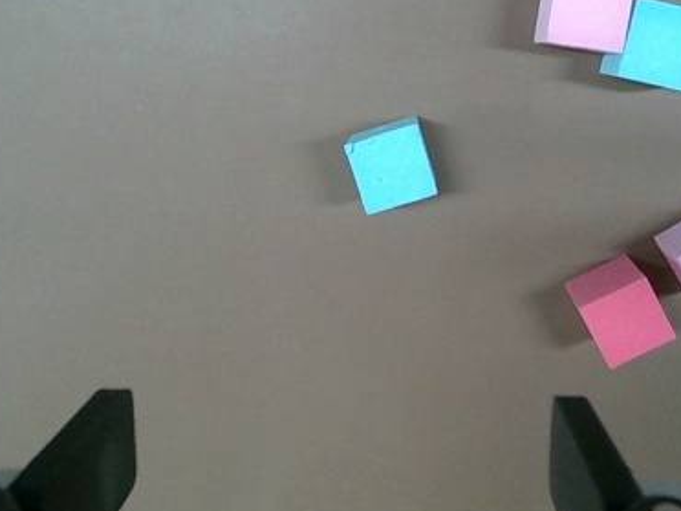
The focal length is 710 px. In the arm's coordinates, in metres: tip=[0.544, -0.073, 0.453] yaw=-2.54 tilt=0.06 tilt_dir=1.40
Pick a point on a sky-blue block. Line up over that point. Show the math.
Sky-blue block: pixel (389, 156)
Where the gripper would land: (397, 178)
Gap right in the image ≈ -0.007 m
Gap up in the image ≈ 0.017 m
Image right, in the arm's axes = (cos(yaw), sin(yaw)) = (cos(-2.54), sin(-2.54)) = (-0.824, -0.566)
Image up, in the arm's axes = (-sin(yaw), cos(yaw)) = (0.566, -0.824)
Move = gap right · image right + gap up · image up = -0.007 · (-0.824, -0.566) + 0.017 · (0.566, -0.824) = (0.015, -0.010) m
Target = tip + move = (0.544, -0.073) + (0.015, -0.010) = (0.559, -0.083) m
Distance to move = √(0.015² + (-0.010)²) = 0.018 m
Lined up before moving (within 0.02 m)? 0.018 < 0.02, so yes
